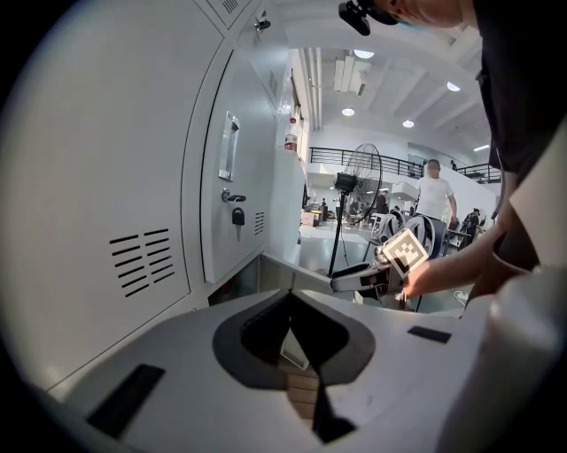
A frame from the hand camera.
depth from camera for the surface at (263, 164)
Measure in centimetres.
34.5
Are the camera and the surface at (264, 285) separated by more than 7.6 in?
Yes.
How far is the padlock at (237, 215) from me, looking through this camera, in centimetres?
18.8
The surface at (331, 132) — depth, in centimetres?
502.3
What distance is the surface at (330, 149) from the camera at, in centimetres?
527.3
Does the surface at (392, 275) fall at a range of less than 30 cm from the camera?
Yes.
